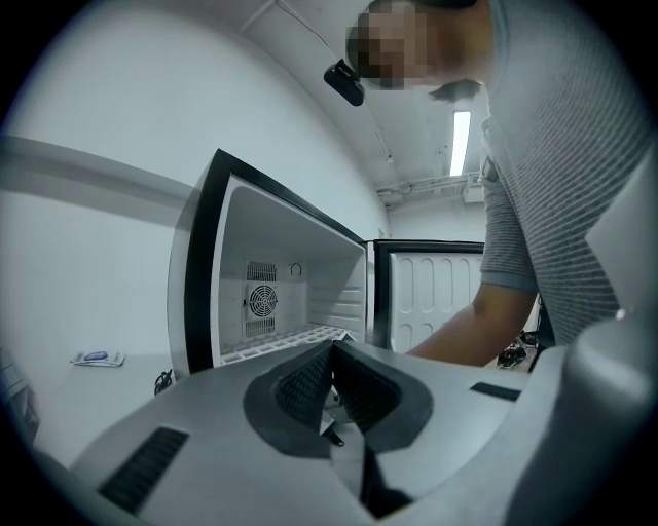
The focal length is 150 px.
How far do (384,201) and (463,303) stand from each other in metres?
3.283

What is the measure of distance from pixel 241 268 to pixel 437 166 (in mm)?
3186

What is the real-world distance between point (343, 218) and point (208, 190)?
5.216 feet

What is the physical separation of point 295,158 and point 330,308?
3.798 ft

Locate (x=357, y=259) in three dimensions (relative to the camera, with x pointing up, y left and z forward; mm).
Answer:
(5, -78, 441)

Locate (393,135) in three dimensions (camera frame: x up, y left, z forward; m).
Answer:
(1.751, -0.875, 1.712)

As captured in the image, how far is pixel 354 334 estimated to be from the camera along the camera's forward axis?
1.380 feet

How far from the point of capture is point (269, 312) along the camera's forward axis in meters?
0.401

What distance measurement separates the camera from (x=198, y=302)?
0.340 feet

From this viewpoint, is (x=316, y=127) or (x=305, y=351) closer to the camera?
(x=305, y=351)

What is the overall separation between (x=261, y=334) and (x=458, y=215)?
392.5 centimetres

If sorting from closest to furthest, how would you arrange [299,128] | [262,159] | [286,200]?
[286,200]
[262,159]
[299,128]

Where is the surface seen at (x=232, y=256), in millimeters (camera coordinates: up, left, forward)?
(11, 226, 327)

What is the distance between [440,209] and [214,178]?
392.6 cm

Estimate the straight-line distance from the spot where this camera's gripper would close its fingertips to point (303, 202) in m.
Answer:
0.194

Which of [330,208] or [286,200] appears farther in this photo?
[330,208]

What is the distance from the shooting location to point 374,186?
2.757m

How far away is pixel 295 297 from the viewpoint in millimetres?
488

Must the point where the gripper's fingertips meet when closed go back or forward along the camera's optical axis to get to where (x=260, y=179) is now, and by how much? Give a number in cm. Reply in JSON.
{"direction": "forward", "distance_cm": 5.6}

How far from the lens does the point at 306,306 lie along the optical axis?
1.702ft

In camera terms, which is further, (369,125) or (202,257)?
(369,125)

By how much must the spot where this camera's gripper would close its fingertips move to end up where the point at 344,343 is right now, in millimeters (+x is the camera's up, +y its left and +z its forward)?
(-3, -2, -12)

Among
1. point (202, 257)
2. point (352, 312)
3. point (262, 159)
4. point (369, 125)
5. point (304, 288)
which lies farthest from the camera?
point (369, 125)

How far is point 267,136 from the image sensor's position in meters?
0.858

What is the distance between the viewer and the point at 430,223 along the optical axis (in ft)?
9.836

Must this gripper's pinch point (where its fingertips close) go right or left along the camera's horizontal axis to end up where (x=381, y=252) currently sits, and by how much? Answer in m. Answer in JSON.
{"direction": "right", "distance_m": 0.134}

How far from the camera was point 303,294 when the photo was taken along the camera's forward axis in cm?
52.0
